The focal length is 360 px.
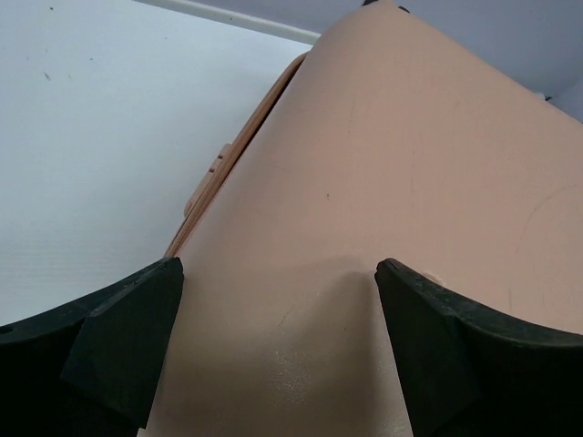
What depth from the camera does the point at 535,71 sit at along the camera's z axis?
0.734 meters

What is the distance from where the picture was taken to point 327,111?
0.193 metres

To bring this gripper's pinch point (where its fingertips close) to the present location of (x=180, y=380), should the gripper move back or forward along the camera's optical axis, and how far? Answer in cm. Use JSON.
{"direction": "back", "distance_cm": 2.4}

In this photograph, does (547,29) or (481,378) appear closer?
(481,378)

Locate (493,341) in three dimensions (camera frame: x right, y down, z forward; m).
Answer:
(0.038, 0.022, 0.064)

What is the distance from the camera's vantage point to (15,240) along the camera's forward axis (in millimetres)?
286

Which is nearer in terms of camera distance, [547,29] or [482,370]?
[482,370]

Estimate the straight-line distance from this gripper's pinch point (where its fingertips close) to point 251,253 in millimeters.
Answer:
12

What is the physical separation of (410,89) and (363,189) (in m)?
0.086

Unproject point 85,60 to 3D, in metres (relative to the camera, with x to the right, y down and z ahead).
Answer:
(-0.223, -0.177, 0.378)

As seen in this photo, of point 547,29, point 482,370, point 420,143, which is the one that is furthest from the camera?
point 547,29

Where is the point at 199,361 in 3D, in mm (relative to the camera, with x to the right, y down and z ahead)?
(-34, 52, 131)

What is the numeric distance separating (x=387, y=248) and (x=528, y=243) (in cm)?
9.5

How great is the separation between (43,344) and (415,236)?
0.504 ft

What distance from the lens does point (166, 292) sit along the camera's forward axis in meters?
0.129

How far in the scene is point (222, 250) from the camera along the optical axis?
5.98 inches

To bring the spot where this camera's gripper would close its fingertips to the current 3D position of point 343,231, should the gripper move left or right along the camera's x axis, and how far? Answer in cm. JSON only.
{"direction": "right", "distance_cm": 3.1}

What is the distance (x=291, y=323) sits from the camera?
14.5 cm

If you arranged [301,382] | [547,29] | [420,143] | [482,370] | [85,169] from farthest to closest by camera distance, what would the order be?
[547,29]
[85,169]
[420,143]
[301,382]
[482,370]

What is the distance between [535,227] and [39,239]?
0.370 metres

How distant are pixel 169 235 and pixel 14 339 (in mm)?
290

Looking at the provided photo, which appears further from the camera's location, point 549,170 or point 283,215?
point 549,170

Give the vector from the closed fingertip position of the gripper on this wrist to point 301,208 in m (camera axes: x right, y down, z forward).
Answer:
(0.011, -0.023, 0.015)

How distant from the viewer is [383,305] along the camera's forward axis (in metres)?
0.141

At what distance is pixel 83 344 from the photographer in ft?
0.259

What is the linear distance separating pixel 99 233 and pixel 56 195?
5.0 centimetres

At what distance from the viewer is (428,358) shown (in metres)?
0.096
